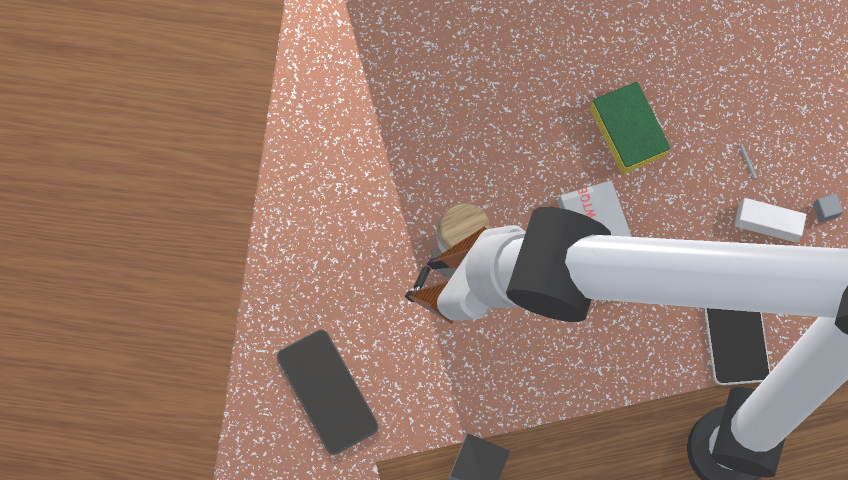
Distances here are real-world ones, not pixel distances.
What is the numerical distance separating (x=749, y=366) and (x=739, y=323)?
0.188 ft

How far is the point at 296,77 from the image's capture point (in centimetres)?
245.1

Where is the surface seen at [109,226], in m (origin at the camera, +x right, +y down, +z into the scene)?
(-0.516, -0.022, 3.048)

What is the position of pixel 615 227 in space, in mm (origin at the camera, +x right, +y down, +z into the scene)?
(247, -16, 2394)

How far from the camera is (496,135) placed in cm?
244.7

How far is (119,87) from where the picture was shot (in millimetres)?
3112

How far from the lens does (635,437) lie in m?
2.35

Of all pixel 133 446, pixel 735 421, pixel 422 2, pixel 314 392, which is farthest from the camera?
pixel 133 446

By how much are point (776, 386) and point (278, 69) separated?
0.85m

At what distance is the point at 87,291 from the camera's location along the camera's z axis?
118.77 inches

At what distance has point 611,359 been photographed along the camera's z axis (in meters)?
2.38

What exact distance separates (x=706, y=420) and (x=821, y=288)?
772 mm

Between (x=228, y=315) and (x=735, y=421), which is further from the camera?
(x=228, y=315)

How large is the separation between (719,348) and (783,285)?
792 mm

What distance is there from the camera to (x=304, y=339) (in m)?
2.35

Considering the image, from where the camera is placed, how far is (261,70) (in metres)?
3.14

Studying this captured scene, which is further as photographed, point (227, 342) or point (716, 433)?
point (227, 342)

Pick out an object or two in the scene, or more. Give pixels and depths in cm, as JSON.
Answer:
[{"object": "sponge", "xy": [629, 127], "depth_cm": 242.4}, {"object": "phone", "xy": [327, 392], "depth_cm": 233.5}]
